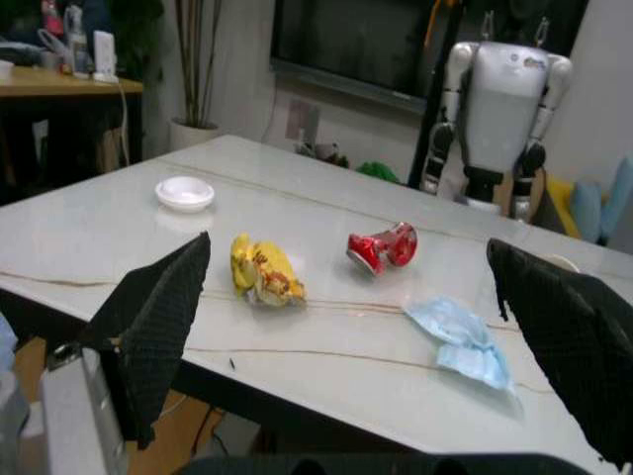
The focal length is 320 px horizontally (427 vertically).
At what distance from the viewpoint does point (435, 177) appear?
108.9cm

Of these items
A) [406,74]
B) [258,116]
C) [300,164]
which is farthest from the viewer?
[258,116]

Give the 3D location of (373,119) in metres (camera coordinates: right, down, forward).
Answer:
(0.446, -0.696, 2.430)

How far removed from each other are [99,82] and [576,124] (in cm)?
286.9

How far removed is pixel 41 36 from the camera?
145.9 cm

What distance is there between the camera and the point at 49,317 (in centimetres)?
30.2

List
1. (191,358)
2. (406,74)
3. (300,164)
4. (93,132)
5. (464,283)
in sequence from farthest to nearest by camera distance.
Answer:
(406,74) → (93,132) → (300,164) → (464,283) → (191,358)

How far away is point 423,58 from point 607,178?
143.9 cm

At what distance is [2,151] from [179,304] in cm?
266.1

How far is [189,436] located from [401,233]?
983 mm

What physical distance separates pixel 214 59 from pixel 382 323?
2.617 m

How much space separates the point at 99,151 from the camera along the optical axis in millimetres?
1979

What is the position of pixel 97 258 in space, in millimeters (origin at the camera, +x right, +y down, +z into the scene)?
(-249, 15, 360)

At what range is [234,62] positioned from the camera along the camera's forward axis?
2524mm

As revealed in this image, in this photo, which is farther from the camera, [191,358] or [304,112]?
[304,112]

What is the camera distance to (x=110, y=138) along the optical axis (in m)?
2.020

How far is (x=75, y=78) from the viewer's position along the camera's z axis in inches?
54.03

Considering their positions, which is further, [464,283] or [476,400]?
[464,283]

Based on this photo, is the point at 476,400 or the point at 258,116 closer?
the point at 476,400

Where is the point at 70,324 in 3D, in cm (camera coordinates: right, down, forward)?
(-23.2, 5.9, 29.8)

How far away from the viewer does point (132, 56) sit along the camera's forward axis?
241.8 cm

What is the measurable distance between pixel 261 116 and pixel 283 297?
2.413 meters

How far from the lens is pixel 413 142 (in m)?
2.416
